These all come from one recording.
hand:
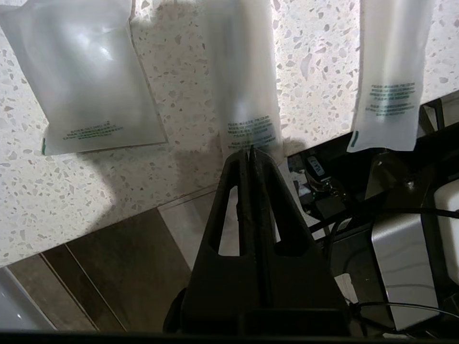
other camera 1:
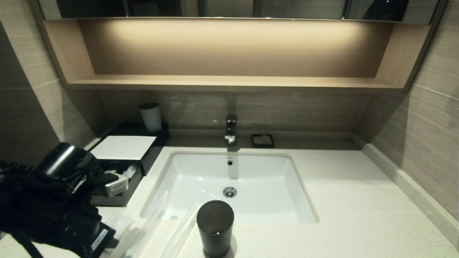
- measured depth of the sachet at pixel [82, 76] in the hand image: 151 mm.
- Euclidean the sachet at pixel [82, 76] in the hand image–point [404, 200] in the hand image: 310 mm.
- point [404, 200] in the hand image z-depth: 319 mm.
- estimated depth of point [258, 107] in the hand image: 168 mm.
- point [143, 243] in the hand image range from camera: 955 mm.
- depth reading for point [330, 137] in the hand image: 194 mm.
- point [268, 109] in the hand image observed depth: 171 mm.
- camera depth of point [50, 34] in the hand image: 147 mm.
